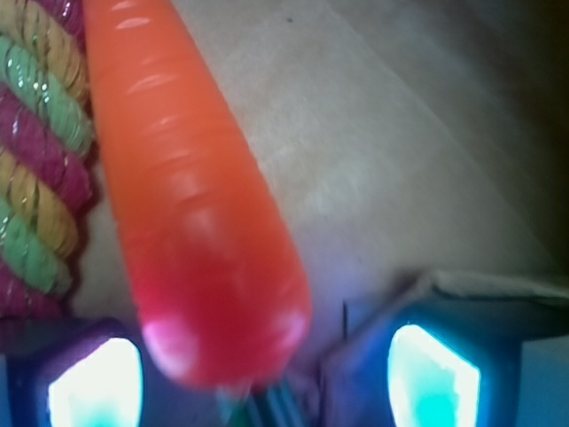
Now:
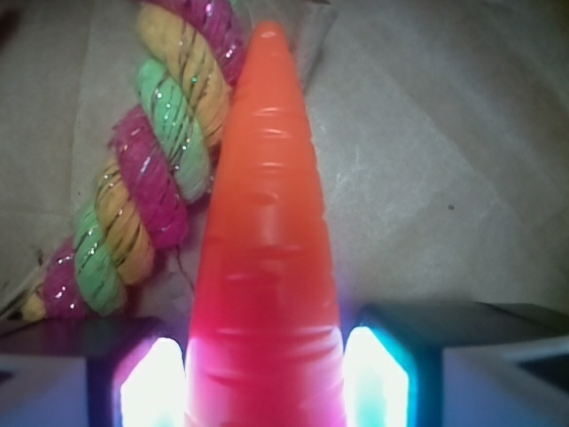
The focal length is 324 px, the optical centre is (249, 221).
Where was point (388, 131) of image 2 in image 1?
out of view
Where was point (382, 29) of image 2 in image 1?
out of view
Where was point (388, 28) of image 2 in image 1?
out of view
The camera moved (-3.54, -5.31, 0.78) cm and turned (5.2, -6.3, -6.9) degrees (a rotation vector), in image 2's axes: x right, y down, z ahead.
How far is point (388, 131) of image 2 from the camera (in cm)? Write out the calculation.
In image 1: out of view, so can't triangulate
Estimated depth ≈ 8.5 cm
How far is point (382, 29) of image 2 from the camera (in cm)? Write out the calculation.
In image 1: out of view, so can't triangulate
Estimated depth ≈ 8.7 cm
